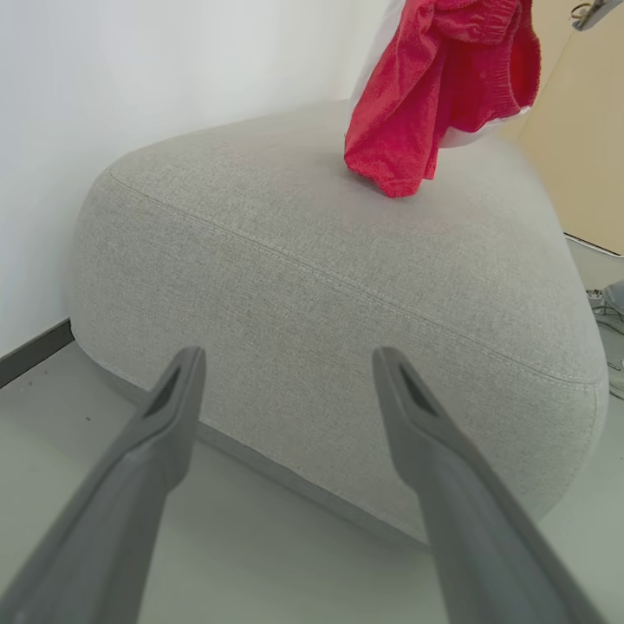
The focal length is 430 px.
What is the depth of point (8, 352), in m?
0.56
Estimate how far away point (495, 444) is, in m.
0.34
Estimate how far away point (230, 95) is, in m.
0.72
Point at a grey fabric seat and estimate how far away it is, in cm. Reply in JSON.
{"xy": [250, 254], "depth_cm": 37.4}
